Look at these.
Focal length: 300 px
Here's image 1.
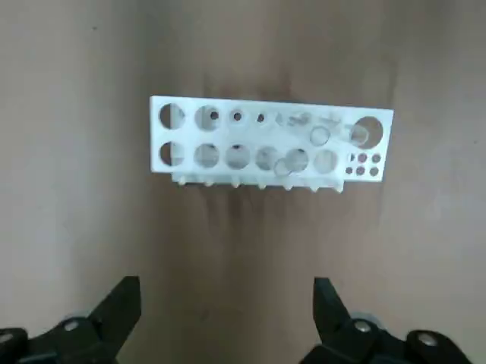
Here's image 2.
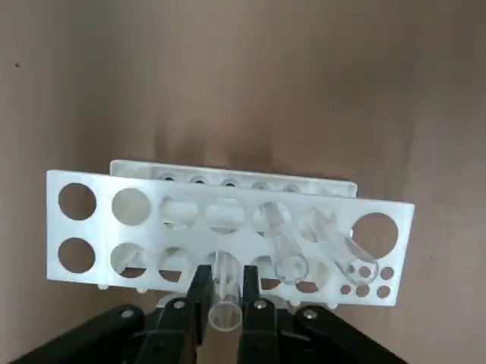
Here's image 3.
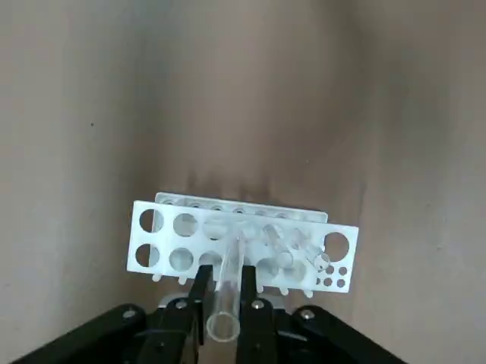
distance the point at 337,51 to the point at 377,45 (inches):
2.1
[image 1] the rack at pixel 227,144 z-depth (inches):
10.7
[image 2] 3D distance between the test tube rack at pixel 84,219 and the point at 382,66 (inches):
10.4
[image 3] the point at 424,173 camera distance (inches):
15.5
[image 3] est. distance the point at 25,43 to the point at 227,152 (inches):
10.8
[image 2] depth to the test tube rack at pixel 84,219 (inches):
6.9
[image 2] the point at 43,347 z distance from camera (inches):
3.4
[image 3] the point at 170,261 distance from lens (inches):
11.2
